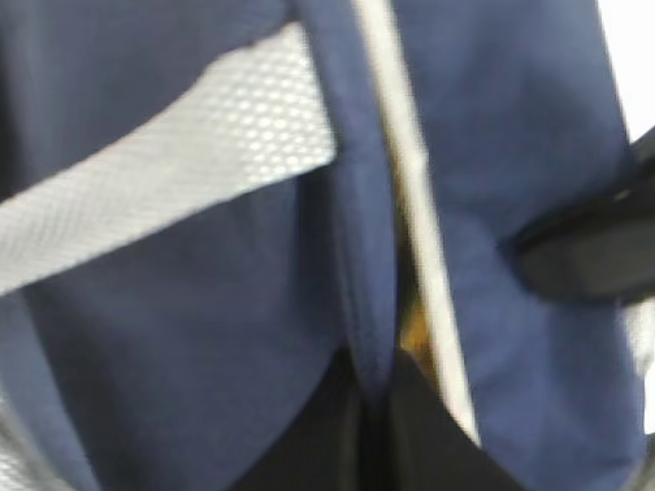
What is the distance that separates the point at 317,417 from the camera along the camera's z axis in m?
0.091

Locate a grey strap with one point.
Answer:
(143, 177)

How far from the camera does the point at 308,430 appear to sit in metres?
0.087

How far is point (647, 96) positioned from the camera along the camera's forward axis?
0.397 metres

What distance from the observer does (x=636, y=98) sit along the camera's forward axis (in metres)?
0.393

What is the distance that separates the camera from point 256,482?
7.5cm

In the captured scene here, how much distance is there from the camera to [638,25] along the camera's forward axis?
0.391 meters

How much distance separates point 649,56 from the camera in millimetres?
396
